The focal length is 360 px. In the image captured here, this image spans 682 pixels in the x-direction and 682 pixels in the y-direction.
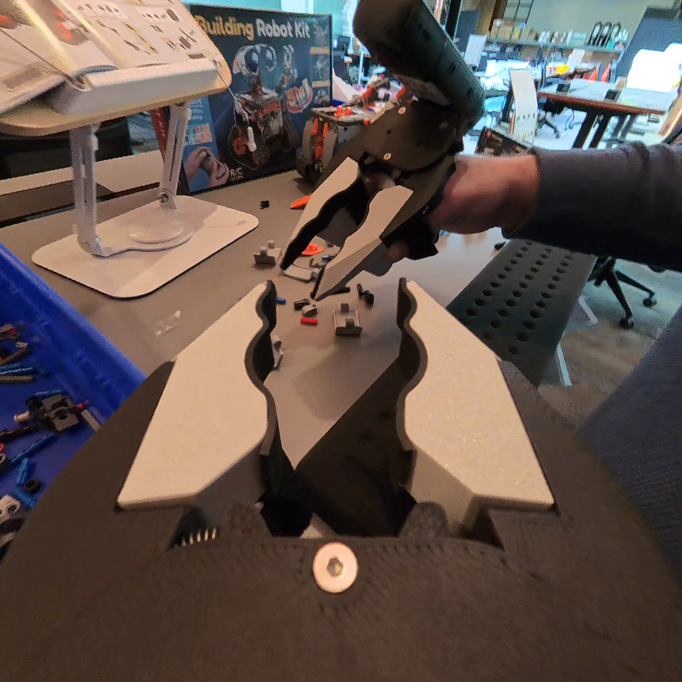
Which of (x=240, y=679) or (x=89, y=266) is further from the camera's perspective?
(x=89, y=266)

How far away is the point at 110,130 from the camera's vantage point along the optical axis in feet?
4.05

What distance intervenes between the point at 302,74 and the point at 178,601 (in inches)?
28.20

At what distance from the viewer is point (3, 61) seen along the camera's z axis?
0.714ft

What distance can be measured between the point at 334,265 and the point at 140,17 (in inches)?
13.16

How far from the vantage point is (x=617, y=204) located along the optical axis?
10.95 inches

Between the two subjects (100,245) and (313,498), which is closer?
(313,498)

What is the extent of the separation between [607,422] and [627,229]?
173 millimetres

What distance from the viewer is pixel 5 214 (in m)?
0.46

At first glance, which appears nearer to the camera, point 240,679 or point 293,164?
point 240,679

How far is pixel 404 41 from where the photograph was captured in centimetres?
18.4

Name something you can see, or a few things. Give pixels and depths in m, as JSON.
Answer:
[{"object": "printed kit box", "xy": [263, 94], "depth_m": 0.542}, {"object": "open instruction booklet", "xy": [28, 12], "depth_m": 0.230}, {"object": "flat grey table", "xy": [198, 310], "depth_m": 0.345}]

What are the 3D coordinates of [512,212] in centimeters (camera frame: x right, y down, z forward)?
(14.0, -10.7, 28.8)

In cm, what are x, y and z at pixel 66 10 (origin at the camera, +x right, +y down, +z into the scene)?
(-21.8, -26.2, 26.5)

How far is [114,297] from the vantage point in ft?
1.15

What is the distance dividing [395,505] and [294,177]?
0.58 m

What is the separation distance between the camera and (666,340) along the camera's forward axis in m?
0.20

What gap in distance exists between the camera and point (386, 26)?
179mm
